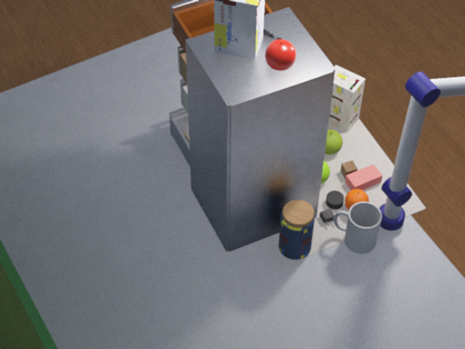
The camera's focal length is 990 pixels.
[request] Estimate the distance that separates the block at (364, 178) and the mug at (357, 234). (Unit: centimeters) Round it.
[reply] around 22 centimetres
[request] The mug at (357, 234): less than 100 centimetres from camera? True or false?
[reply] false
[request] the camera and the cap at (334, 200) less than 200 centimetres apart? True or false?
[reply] false
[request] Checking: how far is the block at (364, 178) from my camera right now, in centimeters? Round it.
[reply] around 264 centimetres
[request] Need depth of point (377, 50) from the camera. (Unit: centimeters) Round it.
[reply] around 414 centimetres
